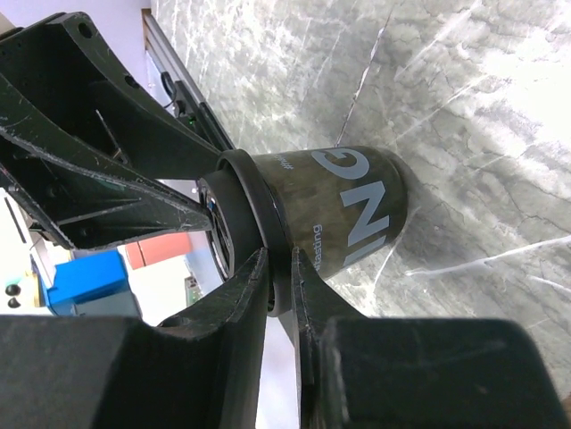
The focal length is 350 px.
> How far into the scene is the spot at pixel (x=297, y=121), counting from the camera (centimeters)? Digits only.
28.9
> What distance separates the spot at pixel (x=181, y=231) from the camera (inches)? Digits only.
7.8
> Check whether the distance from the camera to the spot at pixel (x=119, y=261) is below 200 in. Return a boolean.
True
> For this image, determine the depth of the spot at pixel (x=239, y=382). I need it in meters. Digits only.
0.074
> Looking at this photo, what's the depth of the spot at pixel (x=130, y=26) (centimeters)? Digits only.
63.2
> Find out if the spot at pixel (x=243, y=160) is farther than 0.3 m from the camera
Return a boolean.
False
